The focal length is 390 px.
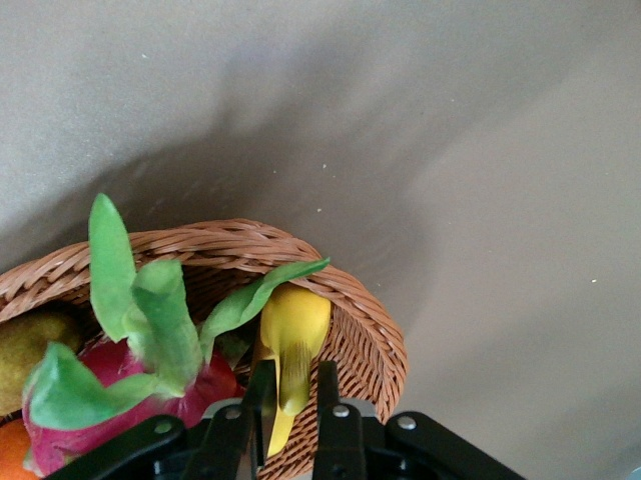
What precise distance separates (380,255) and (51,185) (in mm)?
200

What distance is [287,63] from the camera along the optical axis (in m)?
0.190

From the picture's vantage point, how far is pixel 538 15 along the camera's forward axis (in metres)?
0.191

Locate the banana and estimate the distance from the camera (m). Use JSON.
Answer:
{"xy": [291, 325], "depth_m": 0.172}

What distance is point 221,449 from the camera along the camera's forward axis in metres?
0.094

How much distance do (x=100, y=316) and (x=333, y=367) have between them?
3.60 inches

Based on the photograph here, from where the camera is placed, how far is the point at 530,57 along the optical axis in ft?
0.664

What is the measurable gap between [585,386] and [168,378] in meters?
0.423

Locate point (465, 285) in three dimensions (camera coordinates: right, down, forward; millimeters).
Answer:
(108, 33, 292)

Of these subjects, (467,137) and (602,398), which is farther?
(602,398)

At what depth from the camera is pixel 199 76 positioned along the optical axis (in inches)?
7.42

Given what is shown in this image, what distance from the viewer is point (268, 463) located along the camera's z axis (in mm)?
300

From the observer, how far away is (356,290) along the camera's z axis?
0.196 m

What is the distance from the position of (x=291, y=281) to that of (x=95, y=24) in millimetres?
145

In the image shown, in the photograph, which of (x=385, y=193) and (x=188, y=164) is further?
(x=385, y=193)

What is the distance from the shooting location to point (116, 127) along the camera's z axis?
0.197 m

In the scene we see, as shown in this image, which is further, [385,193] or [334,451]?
[385,193]

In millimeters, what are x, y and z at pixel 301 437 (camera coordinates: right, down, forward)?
(-16, 151, 297)
